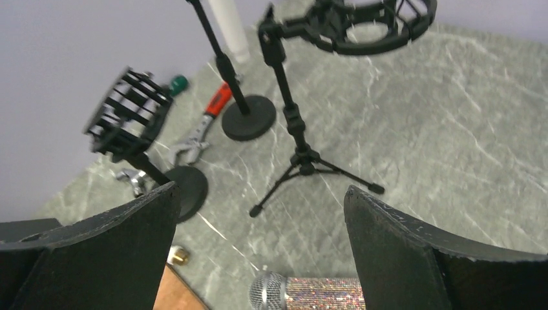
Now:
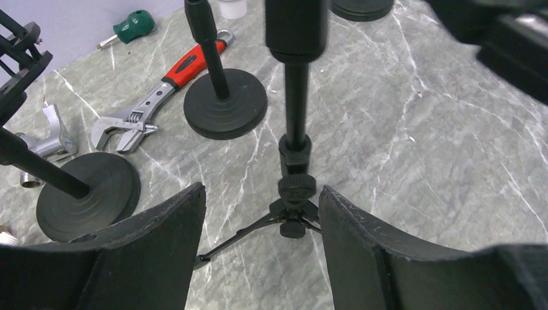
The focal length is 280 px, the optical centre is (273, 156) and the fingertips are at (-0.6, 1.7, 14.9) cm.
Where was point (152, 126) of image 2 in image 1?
[205, 143]
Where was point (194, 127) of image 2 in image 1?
[232, 137]
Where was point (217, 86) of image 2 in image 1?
[241, 106]
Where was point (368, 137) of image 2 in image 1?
[346, 113]
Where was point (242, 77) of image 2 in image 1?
[255, 99]
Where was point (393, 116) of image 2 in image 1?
[361, 96]
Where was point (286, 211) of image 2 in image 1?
[300, 159]
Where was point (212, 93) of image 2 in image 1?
[238, 112]
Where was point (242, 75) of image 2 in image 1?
[255, 98]
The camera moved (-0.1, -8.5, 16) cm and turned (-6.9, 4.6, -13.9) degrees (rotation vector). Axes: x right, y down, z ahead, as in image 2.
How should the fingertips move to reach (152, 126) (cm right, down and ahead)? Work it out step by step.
In image 1: (205, 143)
Lens distortion: small
With the camera's turn undone = (205, 143) rotated by (6.9, -4.6, 13.9) degrees = (189, 89)
Parallax in x = 189 - 152 = 37 px
Pixels from centre = 189 - 273 = -84 px
Depth = (focal length * move right - pixels from centre * move ahead) / parallax = (280 * (-0.1) - (-84) * 16) / 37 = (-28 - (-1344)) / 37 = 1316 / 37 = 35.6 cm
Right of the camera = (x - centre x) * depth / focal length = (152 - 273) * 35.6 / 280 = -15.4 cm
Down from the camera = (y - centre y) * depth / focal length = (126 - 156) * 35.6 / 280 = -3.8 cm
From the fingertips = (right, down, depth) - fingertips = (-15.4, -3.8, 35.6) - (-0.6, 1.7, 14.9) = (-14.8, -5.5, 20.7) cm
If I closed now, would that point be between the fingertips? no
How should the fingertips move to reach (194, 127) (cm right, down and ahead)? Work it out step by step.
In image 1: (232, 137)
Lens distortion: small
With the camera's turn undone = (232, 137) rotated by (6.9, -4.6, 13.9) degrees = (218, 90)
Parallax in y = 90 - 127 = -37 px
Pixels from centre = 90 - 156 = -66 px
Depth = (focal length * move down - pixels from centre * move ahead) / parallax = (280 * (-8.5) - (-66) * 16) / (-37) = (-2380 - (-1056)) / (-37) = -1324 / (-37) = 35.8 cm
Right of the camera = (x - centre x) * depth / focal length = (194 - 273) * 35.8 / 280 = -10.1 cm
Down from the camera = (y - centre y) * depth / focal length = (127 - 156) * 35.8 / 280 = -3.7 cm
From the fingertips = (right, down, depth) - fingertips = (-10.1, -3.7, 35.8) - (-0.6, 1.7, 14.9) = (-9.5, -5.4, 20.9) cm
If I closed now, would that point be between the fingertips? no
